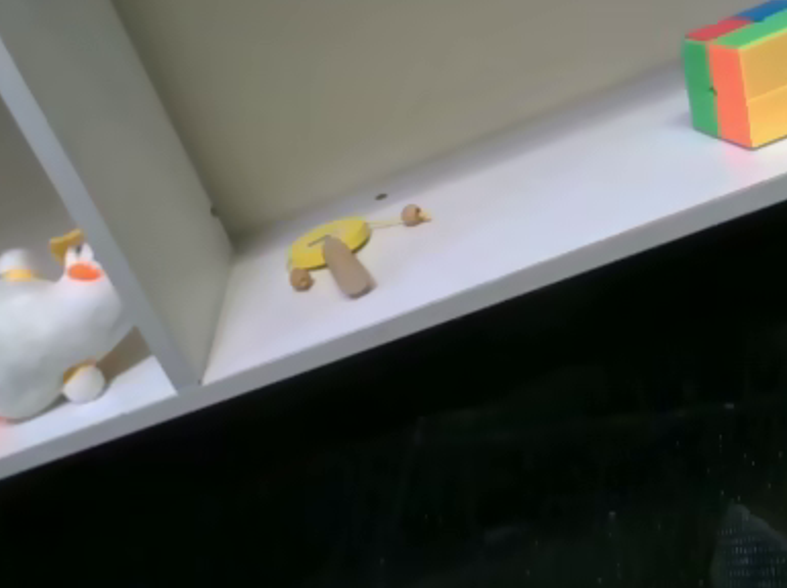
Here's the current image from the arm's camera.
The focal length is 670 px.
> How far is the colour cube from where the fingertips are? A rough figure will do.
Approx. 31 cm
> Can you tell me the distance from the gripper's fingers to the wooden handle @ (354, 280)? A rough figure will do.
Approx. 25 cm
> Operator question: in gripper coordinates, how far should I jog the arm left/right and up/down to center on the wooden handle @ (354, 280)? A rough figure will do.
1 cm to the right, 8 cm down
